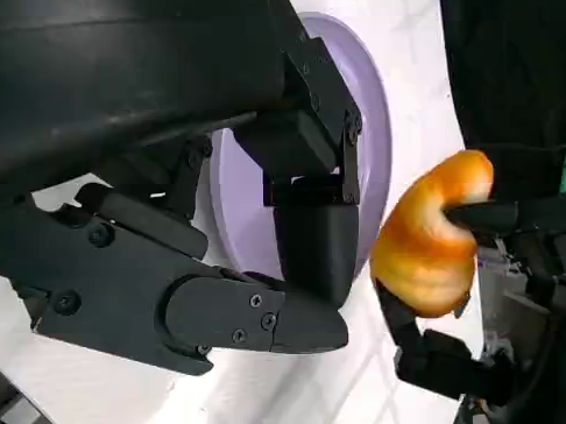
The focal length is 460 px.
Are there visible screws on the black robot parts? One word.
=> Yes
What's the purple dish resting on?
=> It's resting on a white surface.
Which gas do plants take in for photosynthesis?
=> Carbon dioxide
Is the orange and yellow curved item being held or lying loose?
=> It's being held in a black gripper.
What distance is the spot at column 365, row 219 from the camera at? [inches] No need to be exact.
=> ~16 inches
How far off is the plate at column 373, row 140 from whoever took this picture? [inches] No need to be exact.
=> ~15 inches
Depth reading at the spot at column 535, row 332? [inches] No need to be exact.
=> ~8 inches
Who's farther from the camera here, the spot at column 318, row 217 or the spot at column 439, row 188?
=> The spot at column 439, row 188
